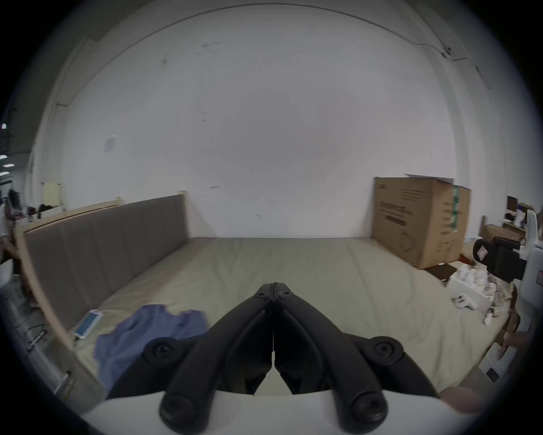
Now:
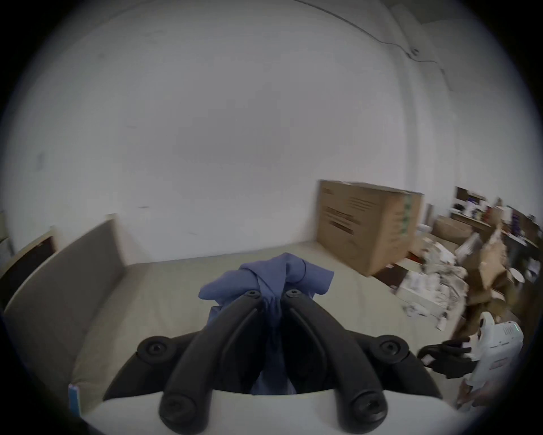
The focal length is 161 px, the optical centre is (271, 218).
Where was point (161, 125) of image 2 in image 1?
[235, 121]
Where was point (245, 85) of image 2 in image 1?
[306, 91]
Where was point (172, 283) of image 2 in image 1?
[231, 254]
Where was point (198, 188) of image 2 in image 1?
[267, 175]
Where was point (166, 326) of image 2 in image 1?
[219, 282]
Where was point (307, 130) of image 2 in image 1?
[363, 131]
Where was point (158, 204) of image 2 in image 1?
[229, 186]
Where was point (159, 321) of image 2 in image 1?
[213, 277]
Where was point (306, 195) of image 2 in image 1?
[364, 191]
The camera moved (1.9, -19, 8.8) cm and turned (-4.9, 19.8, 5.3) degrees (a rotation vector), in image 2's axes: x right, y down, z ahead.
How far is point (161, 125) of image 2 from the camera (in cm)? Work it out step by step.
Same point in image 1: (235, 121)
Lens distortion: too large to triangulate
Estimated depth ≈ 74.1 cm
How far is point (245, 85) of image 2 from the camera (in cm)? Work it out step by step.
Same point in image 1: (306, 91)
Lens distortion: too large to triangulate
Estimated depth ≈ 83.5 cm
